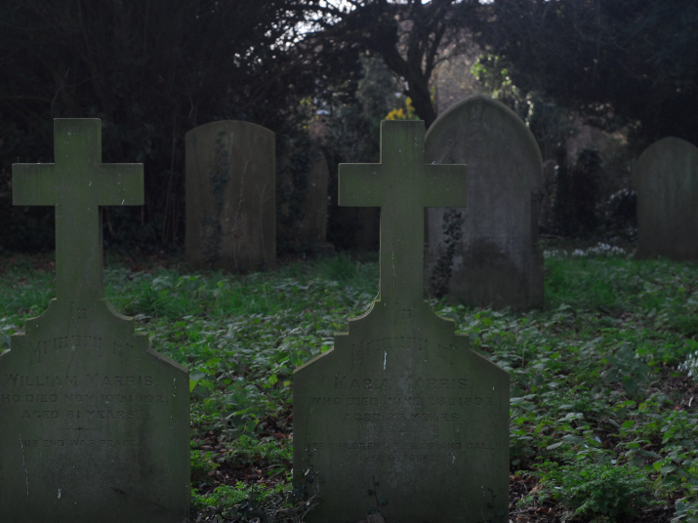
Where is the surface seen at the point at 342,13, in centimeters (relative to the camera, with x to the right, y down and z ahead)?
(-12, -439, 1389)

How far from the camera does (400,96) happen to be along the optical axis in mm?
27294

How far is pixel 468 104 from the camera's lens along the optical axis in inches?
306

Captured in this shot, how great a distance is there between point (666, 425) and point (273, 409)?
214 centimetres

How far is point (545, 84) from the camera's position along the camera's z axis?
15558 millimetres

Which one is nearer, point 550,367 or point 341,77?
point 550,367

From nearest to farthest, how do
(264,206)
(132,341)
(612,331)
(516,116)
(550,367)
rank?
(132,341) → (550,367) → (612,331) → (516,116) → (264,206)

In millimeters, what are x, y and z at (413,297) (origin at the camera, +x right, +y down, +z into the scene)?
(273, 151, 3332)

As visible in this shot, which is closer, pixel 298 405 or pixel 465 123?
pixel 298 405

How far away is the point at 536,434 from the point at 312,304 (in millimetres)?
3579

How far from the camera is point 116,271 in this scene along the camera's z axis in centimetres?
932

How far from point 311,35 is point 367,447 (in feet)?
36.7

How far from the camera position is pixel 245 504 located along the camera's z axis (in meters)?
3.07

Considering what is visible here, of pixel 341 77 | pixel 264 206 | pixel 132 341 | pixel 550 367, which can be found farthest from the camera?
pixel 341 77

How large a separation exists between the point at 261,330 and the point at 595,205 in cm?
1307

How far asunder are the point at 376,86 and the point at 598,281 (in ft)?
54.2

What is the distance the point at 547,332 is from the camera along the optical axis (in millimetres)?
6597

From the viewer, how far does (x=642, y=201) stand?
11.8m

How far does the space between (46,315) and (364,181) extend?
57.2 inches

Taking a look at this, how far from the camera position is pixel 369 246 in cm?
1384

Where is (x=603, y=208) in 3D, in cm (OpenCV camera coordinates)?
(568, -119, 1757)

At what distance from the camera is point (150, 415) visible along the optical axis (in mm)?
3237

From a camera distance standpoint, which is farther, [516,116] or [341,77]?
[341,77]
